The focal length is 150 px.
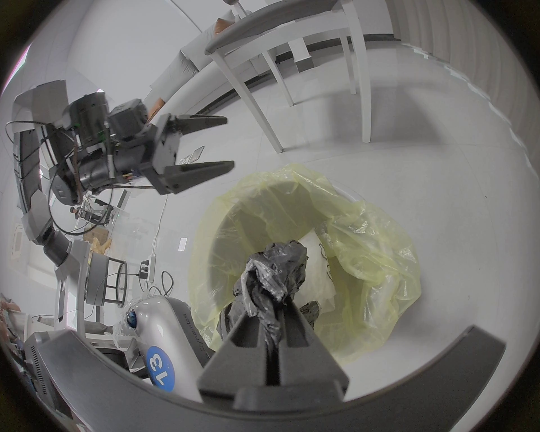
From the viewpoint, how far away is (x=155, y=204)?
1035 millimetres

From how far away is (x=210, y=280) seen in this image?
0.18 m

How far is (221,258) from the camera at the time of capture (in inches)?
7.76

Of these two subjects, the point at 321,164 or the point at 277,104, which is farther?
the point at 277,104

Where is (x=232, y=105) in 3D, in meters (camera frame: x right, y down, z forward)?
(-0.342, -1.026, 1.121)

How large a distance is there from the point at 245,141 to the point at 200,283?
738 mm

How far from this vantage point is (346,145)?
0.43m

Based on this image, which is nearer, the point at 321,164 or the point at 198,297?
the point at 198,297

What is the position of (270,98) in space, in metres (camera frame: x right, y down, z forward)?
(0.008, -0.817, 0.833)

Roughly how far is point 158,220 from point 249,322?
115.2cm

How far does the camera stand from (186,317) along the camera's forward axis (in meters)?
0.25

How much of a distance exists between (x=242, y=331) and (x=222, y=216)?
0.569 ft

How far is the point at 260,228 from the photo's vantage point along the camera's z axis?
0.697 feet

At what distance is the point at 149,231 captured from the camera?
3.005 ft

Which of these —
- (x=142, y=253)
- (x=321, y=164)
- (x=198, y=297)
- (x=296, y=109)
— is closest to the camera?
(x=198, y=297)

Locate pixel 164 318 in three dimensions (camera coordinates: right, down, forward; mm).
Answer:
(-219, 212, 222)

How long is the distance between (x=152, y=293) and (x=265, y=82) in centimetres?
184.7

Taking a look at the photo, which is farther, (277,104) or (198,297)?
(277,104)

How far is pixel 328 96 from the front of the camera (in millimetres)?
578

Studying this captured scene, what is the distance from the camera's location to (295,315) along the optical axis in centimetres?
6.6

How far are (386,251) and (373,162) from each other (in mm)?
395

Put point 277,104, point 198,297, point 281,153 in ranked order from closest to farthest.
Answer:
point 198,297, point 281,153, point 277,104

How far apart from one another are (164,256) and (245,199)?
2.613 ft
